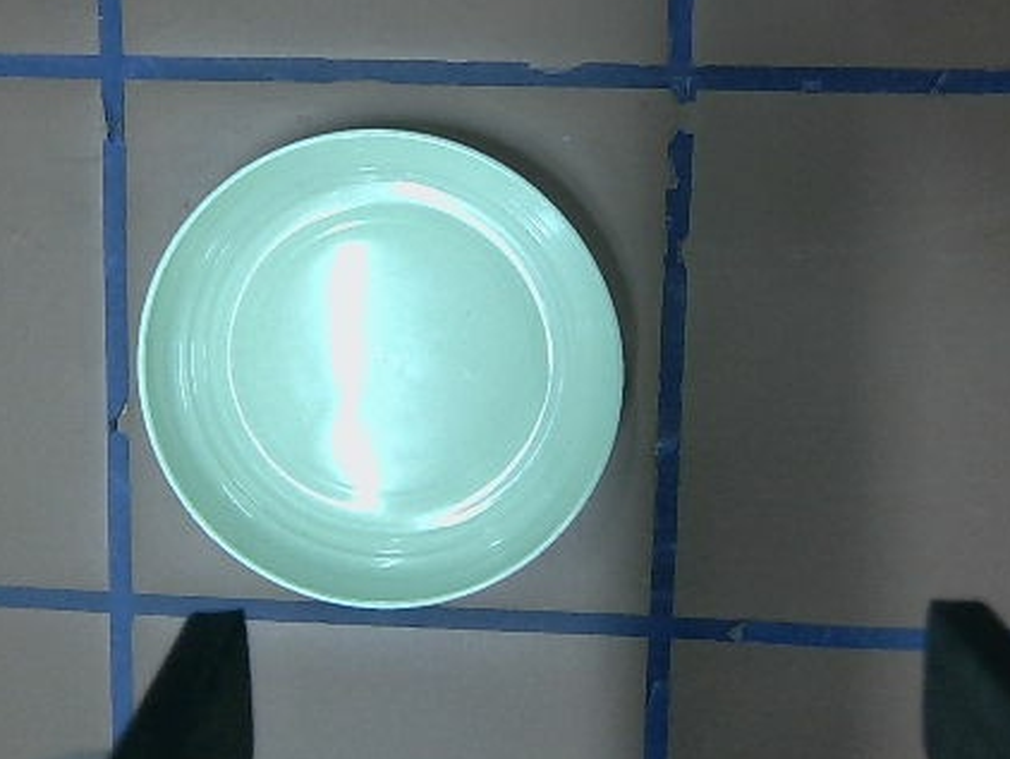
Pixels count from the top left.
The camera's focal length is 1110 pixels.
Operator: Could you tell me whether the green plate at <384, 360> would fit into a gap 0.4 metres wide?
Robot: Yes
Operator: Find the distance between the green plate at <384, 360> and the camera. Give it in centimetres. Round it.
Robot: 48
